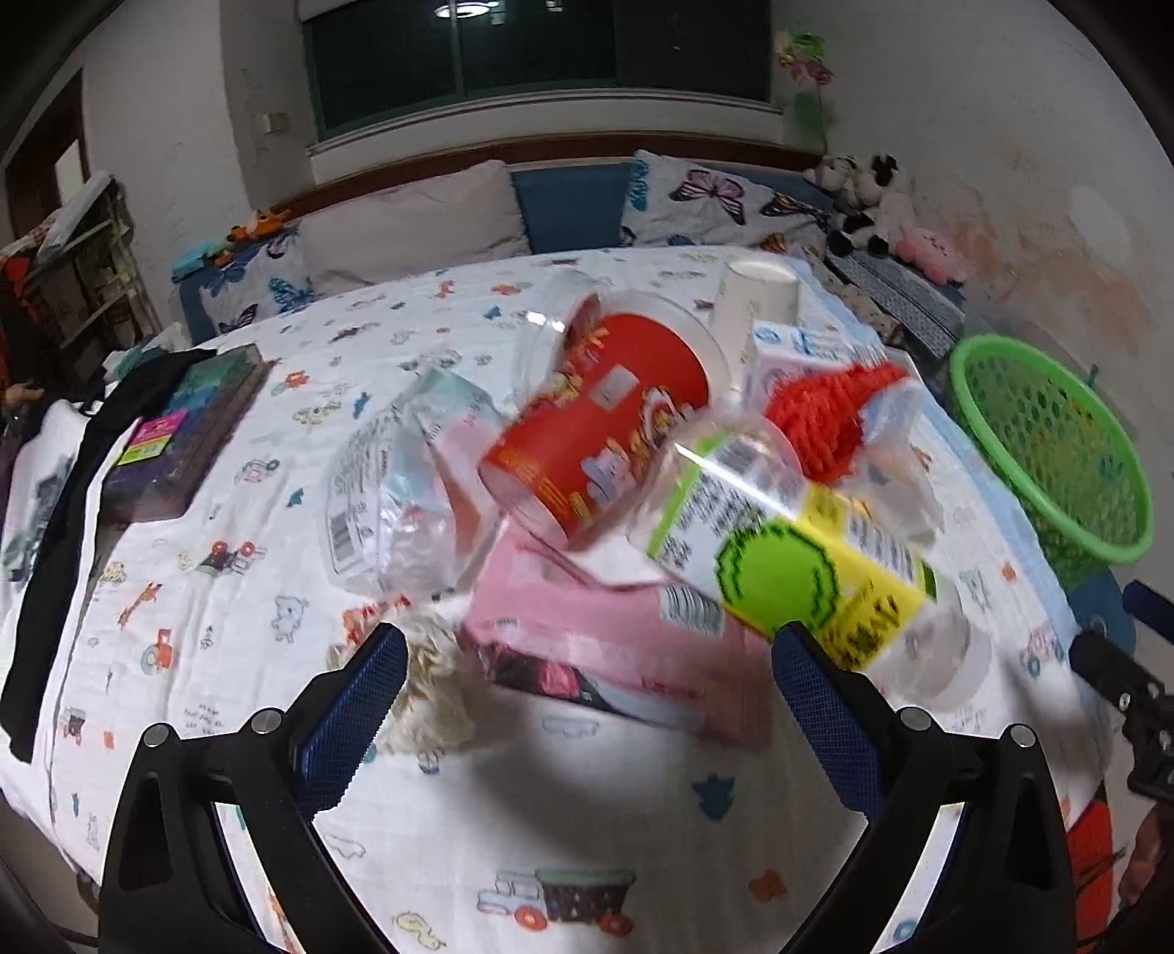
- the red canister at pixel x=585, y=442_width: 5.9 centimetres
- sensor-to-red canister at pixel x=585, y=442 distance: 18.7 centimetres
